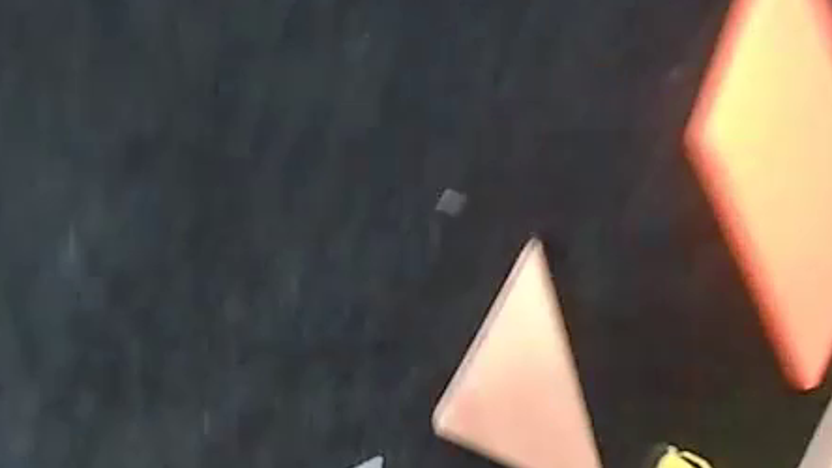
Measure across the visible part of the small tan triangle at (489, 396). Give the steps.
Real size: about 2.5 cm
Endpoints: (436, 411), (575, 373)
Apparent size = sqrt((575 - 436)^2 + (411 - 373)^2) = 144 px
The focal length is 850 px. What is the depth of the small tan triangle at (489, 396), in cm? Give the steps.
Depth = focal length * real size / apparent size = 850 * 2.5 / 144 = 14.8 cm
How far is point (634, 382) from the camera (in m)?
0.150
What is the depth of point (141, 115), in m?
0.137
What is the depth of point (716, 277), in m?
0.148
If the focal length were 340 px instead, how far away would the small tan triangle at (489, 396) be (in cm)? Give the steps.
Depth = focal length * real size / apparent size = 340 * 2.5 / 144 = 5.9 cm
